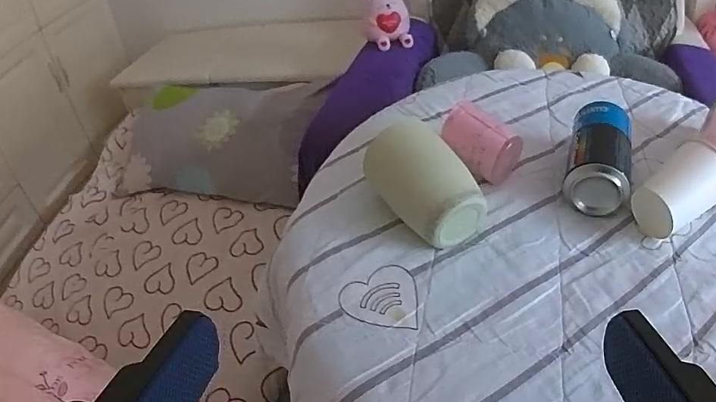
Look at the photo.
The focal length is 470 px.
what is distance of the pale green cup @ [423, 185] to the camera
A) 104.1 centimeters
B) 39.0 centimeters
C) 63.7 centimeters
B) 39.0 centimeters
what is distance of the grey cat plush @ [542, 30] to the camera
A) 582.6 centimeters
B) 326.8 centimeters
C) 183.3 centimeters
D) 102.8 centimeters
D) 102.8 centimeters
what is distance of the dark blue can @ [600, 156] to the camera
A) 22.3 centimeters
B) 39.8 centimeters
B) 39.8 centimeters
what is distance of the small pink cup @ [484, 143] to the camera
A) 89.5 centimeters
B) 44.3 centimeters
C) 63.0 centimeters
B) 44.3 centimeters
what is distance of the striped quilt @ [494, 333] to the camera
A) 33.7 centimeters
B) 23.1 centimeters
A) 33.7 centimeters
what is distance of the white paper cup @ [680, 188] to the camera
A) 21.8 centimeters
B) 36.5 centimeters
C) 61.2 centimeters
B) 36.5 centimeters
